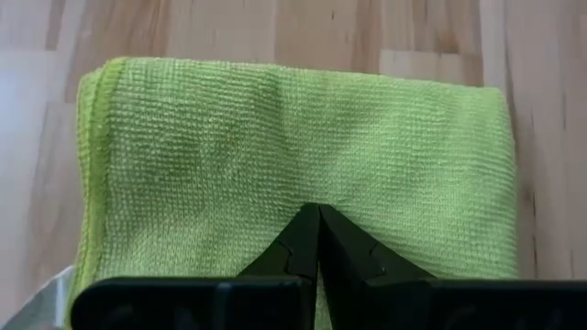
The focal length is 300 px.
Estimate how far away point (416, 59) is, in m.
0.118
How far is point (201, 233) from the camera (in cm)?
10.3
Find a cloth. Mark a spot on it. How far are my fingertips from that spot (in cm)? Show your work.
Where the fingertips would meet: pixel (322, 219), depth ≈ 11.0 cm
Cloth: pixel (293, 165), depth ≈ 10.7 cm
Forward = object depth − fingertip depth = 10.7 − 11.0 = -0.3 cm
Right of the fingertips ≈ -1.1 cm
Down from the fingertips ≈ -2.0 cm
Total distance = √(forward² + right² + down²) = √((-0.3)² + (-1.1)² + (-2.0)²) = 2.3 cm
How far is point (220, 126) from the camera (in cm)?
10.3
